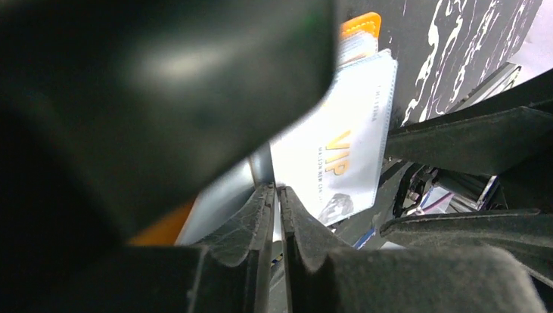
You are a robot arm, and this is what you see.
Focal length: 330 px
> From the camera, how far is the point at (461, 51)? I need it in centimetres. Tell me briefly.
Roughly 29.2 cm.
> How far from the camera would you say the point at (145, 156) is? I need it in centimetres. Tell me briefly.
Estimated at 10.3 cm.
> Using depth, how far is the point at (23, 177) from the point at (145, 156)? I need it in centimetres. Answer in a sentence.
My estimate is 3.1 cm.
